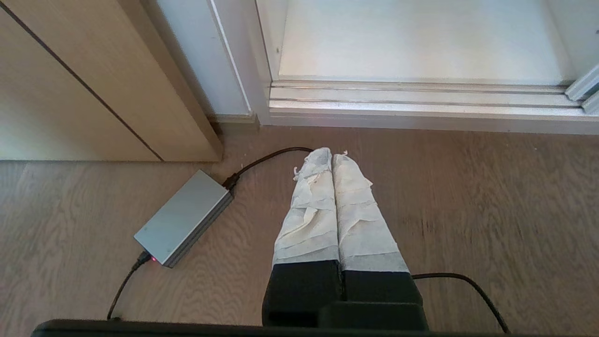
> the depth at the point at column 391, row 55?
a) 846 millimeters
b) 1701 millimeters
a
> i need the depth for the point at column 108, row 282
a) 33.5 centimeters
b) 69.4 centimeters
b
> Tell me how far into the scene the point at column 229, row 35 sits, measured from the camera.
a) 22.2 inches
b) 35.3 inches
a
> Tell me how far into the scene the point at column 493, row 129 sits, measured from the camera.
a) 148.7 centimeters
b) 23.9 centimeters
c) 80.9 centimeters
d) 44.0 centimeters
c
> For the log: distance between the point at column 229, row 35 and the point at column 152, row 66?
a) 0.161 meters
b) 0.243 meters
a
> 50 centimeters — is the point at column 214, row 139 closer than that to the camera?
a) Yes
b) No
b
